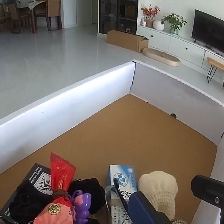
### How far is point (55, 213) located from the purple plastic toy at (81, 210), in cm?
3.4 cm

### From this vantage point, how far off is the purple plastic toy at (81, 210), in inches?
7.2 in

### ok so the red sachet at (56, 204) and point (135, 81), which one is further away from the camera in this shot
Point (135, 81)

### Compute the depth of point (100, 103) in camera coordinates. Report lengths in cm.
42.0 cm

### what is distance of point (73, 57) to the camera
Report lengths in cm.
232.0 cm

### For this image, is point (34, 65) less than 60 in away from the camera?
No

